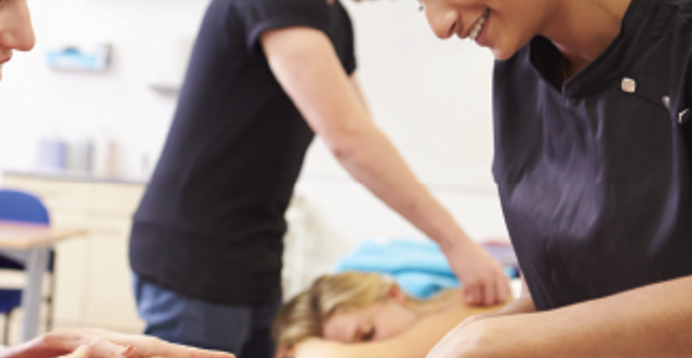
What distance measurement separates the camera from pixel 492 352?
0.79m

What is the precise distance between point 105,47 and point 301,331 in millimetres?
3542

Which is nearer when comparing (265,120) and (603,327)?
(603,327)

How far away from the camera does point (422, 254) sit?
282 centimetres

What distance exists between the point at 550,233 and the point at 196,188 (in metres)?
0.74

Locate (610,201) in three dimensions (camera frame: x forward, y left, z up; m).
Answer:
(1.07, -0.31, -0.03)

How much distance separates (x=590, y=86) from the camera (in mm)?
1083

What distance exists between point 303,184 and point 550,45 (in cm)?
419

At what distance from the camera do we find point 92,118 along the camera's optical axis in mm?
5329

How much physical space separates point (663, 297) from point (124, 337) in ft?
2.02

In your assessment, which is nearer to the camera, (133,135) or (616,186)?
(616,186)

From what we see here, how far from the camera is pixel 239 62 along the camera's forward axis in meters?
1.64

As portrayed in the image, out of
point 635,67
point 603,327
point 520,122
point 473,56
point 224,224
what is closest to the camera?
point 603,327

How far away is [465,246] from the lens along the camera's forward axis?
5.49ft

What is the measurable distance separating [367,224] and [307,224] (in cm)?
36

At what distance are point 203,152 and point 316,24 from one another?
0.32 m

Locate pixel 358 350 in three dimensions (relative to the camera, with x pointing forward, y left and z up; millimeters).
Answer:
(2002, -26, -388)

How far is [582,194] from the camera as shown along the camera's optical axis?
3.65 feet

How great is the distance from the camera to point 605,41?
1082 mm

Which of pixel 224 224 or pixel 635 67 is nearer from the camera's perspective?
pixel 635 67

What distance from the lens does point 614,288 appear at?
3.64ft

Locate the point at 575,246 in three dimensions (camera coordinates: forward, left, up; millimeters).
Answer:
(1112, -281, -82)

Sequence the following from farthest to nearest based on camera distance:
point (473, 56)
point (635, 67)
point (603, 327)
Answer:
1. point (473, 56)
2. point (635, 67)
3. point (603, 327)
